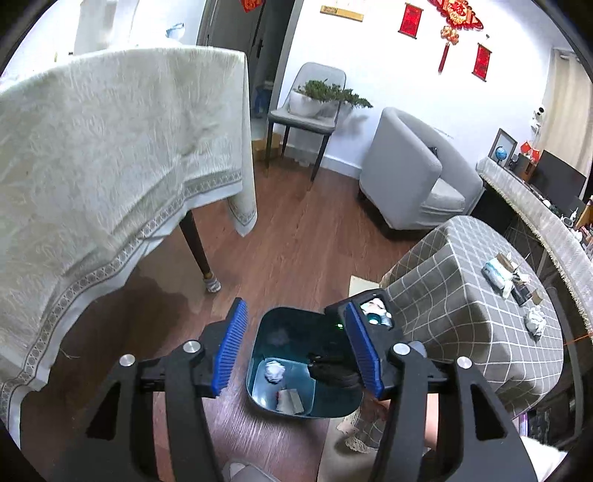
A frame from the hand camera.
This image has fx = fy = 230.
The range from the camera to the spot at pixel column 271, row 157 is 1687 millimetres.
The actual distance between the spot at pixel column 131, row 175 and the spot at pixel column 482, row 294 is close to 516 millimetres.
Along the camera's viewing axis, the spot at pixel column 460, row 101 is 1106 millimetres out.
